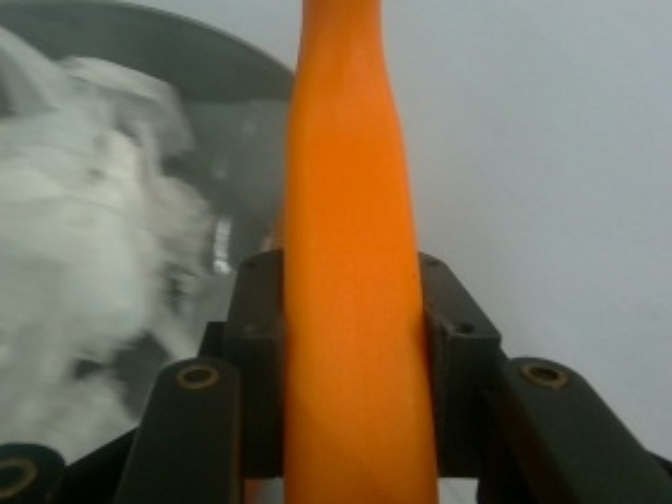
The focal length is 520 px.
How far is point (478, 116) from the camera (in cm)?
19.4
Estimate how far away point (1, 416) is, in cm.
12.5
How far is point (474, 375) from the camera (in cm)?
7.6
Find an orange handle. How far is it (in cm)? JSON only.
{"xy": [361, 466], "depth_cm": 7.3}
